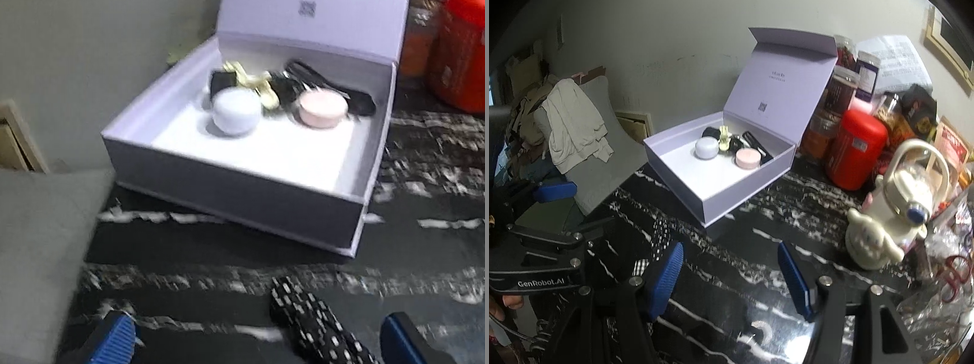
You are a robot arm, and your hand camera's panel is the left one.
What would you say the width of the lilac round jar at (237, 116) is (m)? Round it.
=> 0.05 meters.
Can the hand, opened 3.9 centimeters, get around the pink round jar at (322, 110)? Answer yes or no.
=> No.
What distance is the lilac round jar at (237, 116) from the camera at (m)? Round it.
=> 0.34 meters.
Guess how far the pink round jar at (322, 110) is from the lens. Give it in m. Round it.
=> 0.35 meters.
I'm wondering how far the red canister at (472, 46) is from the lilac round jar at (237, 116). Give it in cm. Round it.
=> 29 centimeters.
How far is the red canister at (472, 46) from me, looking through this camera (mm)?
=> 326 millimeters.
